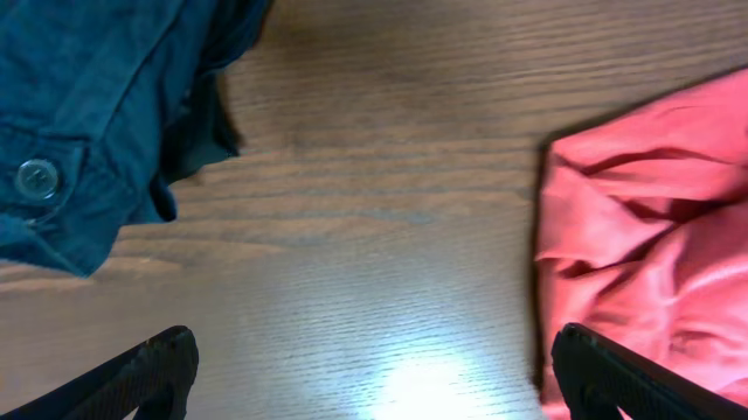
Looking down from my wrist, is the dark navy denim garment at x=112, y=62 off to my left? yes
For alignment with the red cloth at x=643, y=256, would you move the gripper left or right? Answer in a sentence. Relative to my fingers, the red cloth at x=643, y=256 is on my right.
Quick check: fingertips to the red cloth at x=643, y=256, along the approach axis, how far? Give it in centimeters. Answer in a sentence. Ignoring sideways offset, the red cloth at x=643, y=256 is ahead of the fingertips along the gripper's pointing direction by 15.8 cm.
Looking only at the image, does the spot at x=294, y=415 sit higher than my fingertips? No.
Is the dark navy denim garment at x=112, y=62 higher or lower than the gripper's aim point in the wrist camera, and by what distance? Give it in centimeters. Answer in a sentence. From the hand camera's perspective, the dark navy denim garment at x=112, y=62 is offset from the gripper centerline by 5.9 cm up.
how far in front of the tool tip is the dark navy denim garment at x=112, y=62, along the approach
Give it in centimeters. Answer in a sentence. Along the tool axis, the dark navy denim garment at x=112, y=62 sits beyond the tool tip by 10.0 cm.
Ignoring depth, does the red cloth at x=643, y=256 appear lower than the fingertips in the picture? No.
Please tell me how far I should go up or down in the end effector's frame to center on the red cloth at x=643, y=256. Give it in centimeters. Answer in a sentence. The up/down move of the end effector in its own frame that lines it up with the red cloth at x=643, y=256 is 7.6 cm down.
